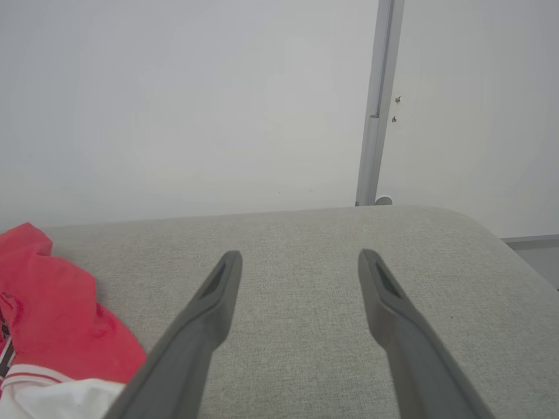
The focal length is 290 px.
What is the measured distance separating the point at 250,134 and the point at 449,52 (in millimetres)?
402

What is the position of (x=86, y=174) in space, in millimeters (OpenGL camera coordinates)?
(-354, 63, -538)

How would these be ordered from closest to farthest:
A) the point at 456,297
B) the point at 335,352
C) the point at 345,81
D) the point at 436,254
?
the point at 335,352 → the point at 456,297 → the point at 436,254 → the point at 345,81

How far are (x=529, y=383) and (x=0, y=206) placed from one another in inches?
31.84

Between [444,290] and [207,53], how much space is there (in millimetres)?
469

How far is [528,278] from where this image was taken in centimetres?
31.3

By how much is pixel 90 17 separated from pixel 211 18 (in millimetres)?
173

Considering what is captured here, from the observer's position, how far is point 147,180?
1.827 feet

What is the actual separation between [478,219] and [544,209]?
7.44 inches

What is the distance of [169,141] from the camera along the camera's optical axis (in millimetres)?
524

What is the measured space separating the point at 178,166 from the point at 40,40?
268 mm

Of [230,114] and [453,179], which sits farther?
[453,179]

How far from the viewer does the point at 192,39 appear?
44.6 centimetres

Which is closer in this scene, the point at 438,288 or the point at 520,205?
the point at 438,288

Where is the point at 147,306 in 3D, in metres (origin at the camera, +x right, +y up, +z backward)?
(-0.124, -0.091, -0.275)

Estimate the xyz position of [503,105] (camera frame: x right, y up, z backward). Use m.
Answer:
(0.471, 0.220, -0.572)

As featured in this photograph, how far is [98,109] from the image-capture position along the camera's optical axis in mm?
484

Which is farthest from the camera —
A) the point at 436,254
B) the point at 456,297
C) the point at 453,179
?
the point at 453,179

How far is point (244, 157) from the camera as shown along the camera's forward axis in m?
0.554

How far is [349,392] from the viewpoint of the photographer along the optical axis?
207 mm

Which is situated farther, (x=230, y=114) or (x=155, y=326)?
(x=230, y=114)

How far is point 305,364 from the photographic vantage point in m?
0.225

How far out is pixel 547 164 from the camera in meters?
0.648
